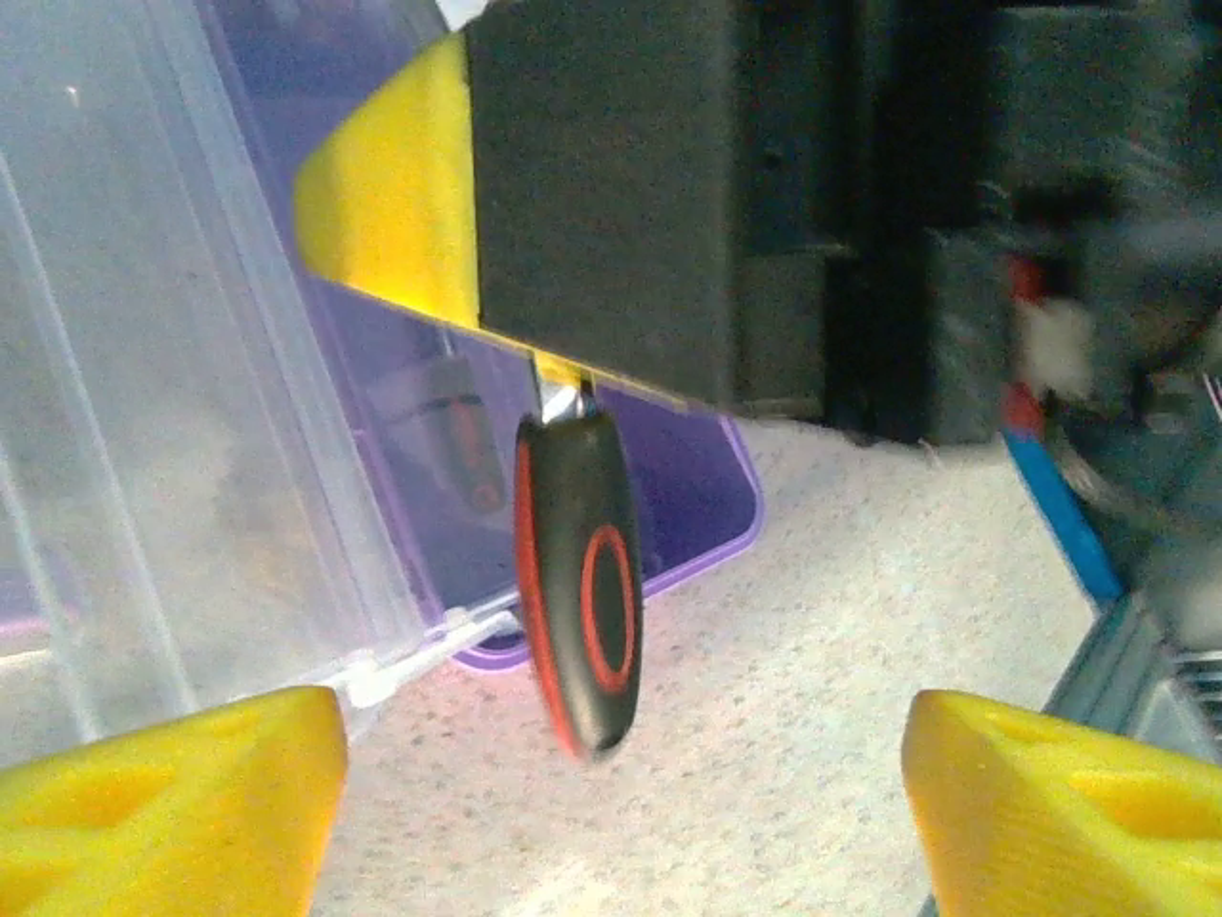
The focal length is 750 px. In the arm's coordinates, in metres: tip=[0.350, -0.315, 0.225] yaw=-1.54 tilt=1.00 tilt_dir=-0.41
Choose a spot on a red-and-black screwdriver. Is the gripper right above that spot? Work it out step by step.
Red-and-black screwdriver: at (583, 593)
Going straight down, the gripper lands at: (289, 748)
Gap right in the picture ≈ 0.007 m
Gap up in the picture ≈ 0.022 m
Picture right, in the arm's axes = (cos(yaw), sin(yaw)) = (cos(-1.54), sin(-1.54)) = (0.031, -1.000)
Picture up, in the arm's axes = (-sin(yaw), cos(yaw)) = (1.000, 0.031)
Move = gap right * picture right + gap up * picture up = 0.007 * (0.031, -1.000) + 0.022 * (1.000, 0.031) = (0.022, -0.006) m
Goal = tip + move = (0.350, -0.315) + (0.022, -0.006) = (0.372, -0.321) m
Length of the move = sqrt(0.022^2 + (-0.006)^2) = 0.023 m
Lined up (within 0.02 m)? 0.023 >= 0.02, so no
